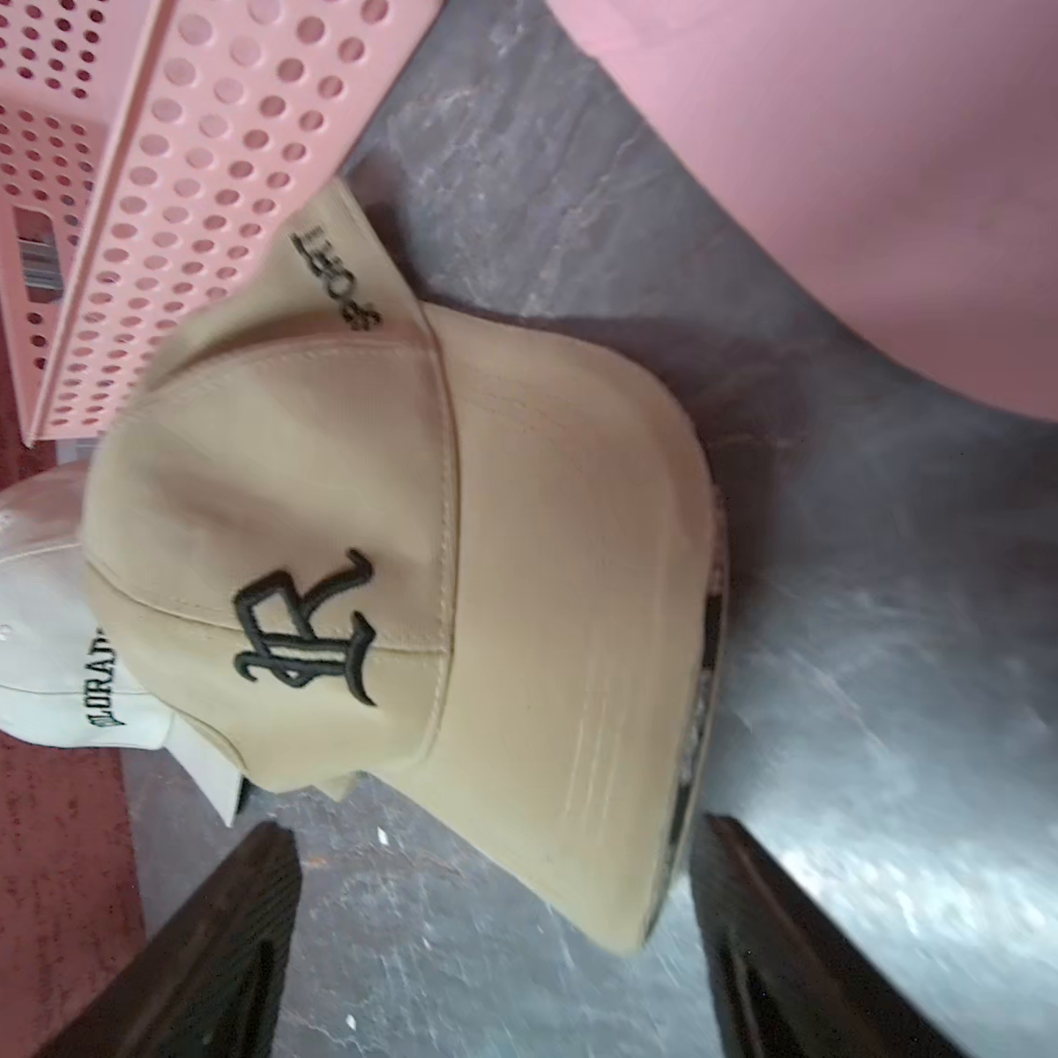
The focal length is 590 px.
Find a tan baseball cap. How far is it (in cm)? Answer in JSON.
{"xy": [400, 497], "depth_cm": 17.5}
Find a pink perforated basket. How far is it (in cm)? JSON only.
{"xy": [165, 119], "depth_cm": 19.6}
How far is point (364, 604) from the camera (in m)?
0.172
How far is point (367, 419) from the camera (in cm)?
17.9
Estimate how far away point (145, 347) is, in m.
0.308
